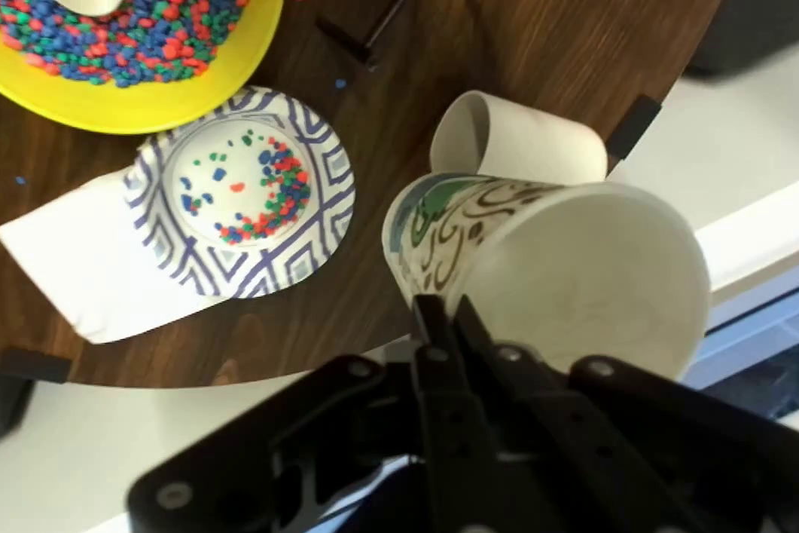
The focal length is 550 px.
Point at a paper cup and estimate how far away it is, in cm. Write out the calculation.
Position in the image: (501, 138)
Opposite edges: (437, 130), (603, 145)
Apparent size = √((603 - 437)² + (145 - 130)²) = 167 px
Actual size ≈ 11.6 cm
Distance from the camera = focal length · actual size / apparent size = 550 · 11.6 / 167 = 38.2 cm
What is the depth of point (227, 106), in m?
0.333
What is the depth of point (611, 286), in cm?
19.7
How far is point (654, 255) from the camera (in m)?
0.179
